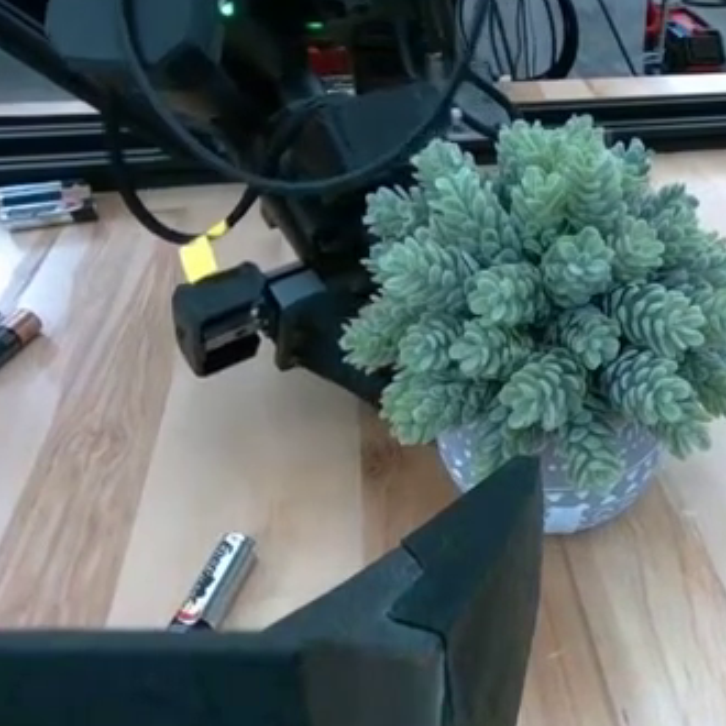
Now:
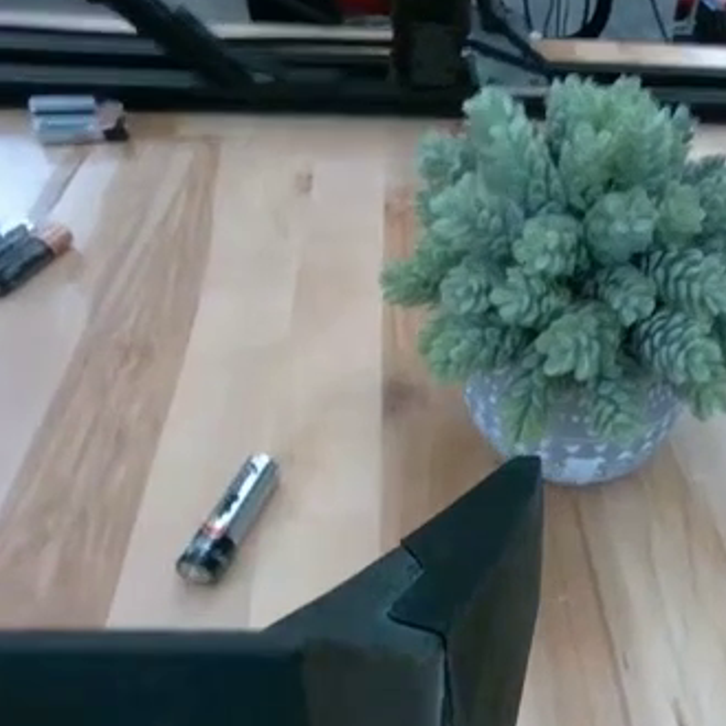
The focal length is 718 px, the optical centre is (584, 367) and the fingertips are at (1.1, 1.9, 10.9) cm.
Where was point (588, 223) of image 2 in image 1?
[544, 267]
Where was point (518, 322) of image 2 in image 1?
[480, 375]
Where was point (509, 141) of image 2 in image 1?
[456, 192]
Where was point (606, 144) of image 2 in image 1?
[555, 186]
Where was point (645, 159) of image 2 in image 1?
[596, 197]
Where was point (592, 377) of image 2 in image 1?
[562, 425]
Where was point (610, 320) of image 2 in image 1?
[574, 364]
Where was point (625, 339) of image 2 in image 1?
[593, 383]
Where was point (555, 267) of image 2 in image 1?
[512, 316]
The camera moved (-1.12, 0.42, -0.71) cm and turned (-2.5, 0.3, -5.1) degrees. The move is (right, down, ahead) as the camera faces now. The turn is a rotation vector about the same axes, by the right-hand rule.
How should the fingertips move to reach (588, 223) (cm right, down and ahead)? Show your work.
In image 1: (544, 267)
Lens distortion: small
Without the rotation = (544, 267) rotated by (2.5, -0.3, 5.1) degrees = (550, 231)
Parallax in x = 550 - 588 = -38 px
Pixels from centre = 550 - 584 = -34 px
Depth = (focal length * move right - pixels from centre * move ahead) / parallax = (718 * (-1.12) - (-34) * (-0.71)) / (-38) = (-804.16 - 24.14) / (-38) = -828.3 / (-38) = 21.8 cm
Right of the camera = (x - centre x) * depth / focal length = (588 - 584) * 21.8 / 718 = 0.1 cm
Down from the camera = (y - centre y) * depth / focal length = (223 - 367) * 21.8 / 718 = -4.4 cm
From the fingertips = (right, down, depth) - fingertips = (0.1, -4.4, 21.8) - (1.1, 1.9, 10.9) = (-1.0, -6.3, 10.9) cm
Between the fingers? no
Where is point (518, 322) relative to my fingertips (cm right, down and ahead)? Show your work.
In image 1: (480, 375)
Lens distortion: small
Without the rotation = (480, 375) rotated by (2.5, -0.3, 5.1) degrees = (477, 334)
Parallax in x = 477 - 518 = -41 px
Pixels from centre = 477 - 584 = -107 px
Depth = (focal length * move right - pixels from centre * move ahead) / parallax = (718 * (-1.12) - (-107) * (-0.71)) / (-41) = (-804.16 - 75.97) / (-41) = -880.13 / (-41) = 21.5 cm
Right of the camera = (x - centre x) * depth / focal length = (518 - 584) * 21.5 / 718 = -2.0 cm
Down from the camera = (y - centre y) * depth / focal length = (322 - 367) * 21.5 / 718 = -1.3 cm
From the fingertips = (right, down, depth) - fingertips = (-2.0, -1.3, 21.5) - (1.1, 1.9, 10.9) = (-3.1, -3.2, 10.6) cm
Between the fingers? no
